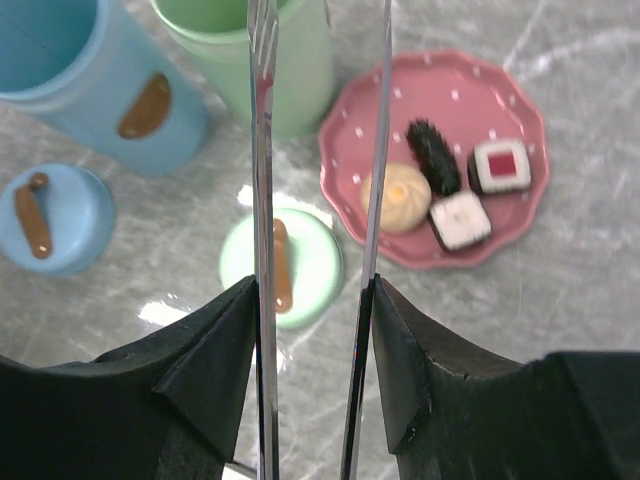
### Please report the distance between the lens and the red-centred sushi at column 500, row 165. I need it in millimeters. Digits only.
321

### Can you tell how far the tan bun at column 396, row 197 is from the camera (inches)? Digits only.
12.4

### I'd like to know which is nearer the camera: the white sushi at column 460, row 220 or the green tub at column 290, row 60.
green tub

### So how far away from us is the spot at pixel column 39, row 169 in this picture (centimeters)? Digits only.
37.4

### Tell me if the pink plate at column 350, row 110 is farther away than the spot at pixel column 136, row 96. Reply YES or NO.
YES

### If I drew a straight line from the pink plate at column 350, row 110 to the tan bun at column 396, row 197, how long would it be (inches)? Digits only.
4.0

